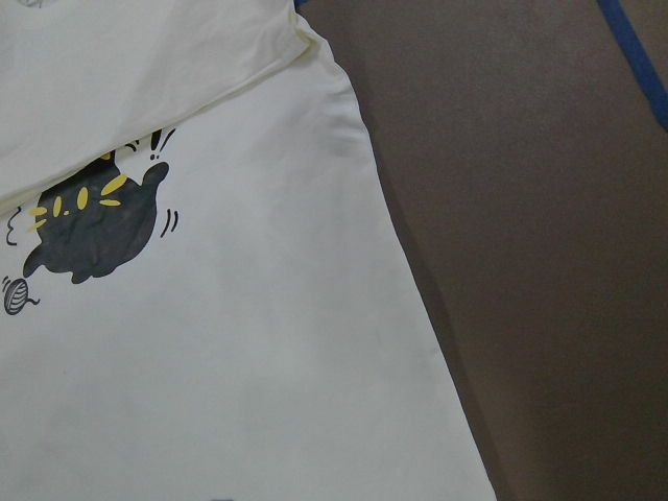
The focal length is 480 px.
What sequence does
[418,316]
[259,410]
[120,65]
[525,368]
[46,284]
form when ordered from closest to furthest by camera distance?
[525,368]
[418,316]
[259,410]
[46,284]
[120,65]

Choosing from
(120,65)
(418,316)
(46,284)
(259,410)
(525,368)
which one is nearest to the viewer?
(525,368)

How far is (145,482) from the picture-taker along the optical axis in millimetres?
307

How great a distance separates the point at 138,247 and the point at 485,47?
276mm

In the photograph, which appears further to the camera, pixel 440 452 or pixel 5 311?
pixel 5 311

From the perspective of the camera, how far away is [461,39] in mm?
301

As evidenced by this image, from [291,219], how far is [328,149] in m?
0.052

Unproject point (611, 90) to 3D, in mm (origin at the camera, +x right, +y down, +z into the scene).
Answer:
(148, -85, 258)

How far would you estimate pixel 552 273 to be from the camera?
9.71 inches

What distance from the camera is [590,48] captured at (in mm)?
268

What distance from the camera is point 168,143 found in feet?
1.232

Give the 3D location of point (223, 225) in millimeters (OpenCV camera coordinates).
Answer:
(-77, -16, 333)

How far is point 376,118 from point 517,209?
107 mm

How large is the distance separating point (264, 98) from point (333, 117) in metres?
0.061

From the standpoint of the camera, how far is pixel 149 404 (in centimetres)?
32.1

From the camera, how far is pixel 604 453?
21.9cm

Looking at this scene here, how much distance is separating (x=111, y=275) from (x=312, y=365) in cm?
18.2

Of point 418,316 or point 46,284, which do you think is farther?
point 46,284

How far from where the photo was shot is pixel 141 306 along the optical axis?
344 mm

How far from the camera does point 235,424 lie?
293 millimetres

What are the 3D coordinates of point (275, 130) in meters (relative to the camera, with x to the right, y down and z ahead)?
(-0.042, -0.083, 0.339)

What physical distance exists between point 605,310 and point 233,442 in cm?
21.9

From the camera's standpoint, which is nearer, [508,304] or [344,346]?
[508,304]
